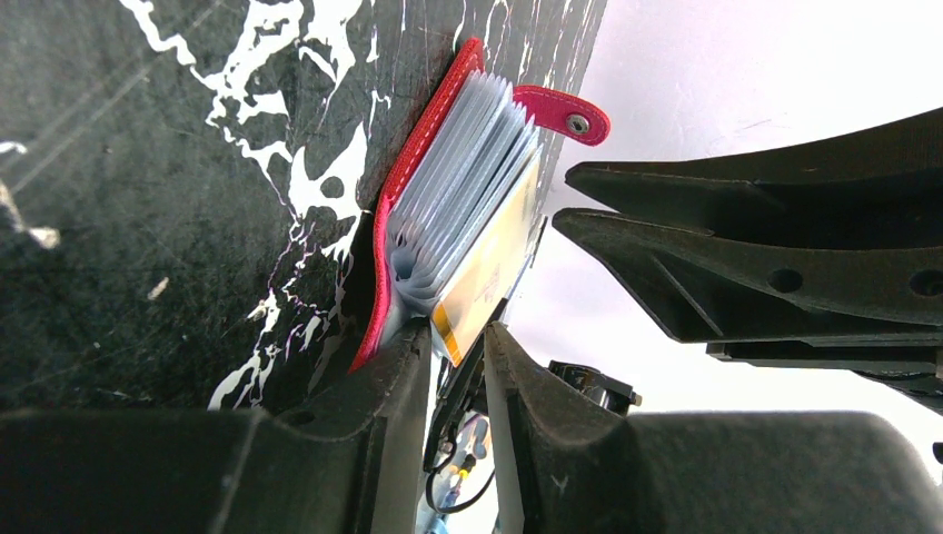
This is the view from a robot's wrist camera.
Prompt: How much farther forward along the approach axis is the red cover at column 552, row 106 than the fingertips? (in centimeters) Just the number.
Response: 6.2

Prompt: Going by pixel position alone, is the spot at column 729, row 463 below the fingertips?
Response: Yes

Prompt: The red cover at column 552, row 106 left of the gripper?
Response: No

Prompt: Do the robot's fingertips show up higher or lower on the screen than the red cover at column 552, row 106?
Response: Lower

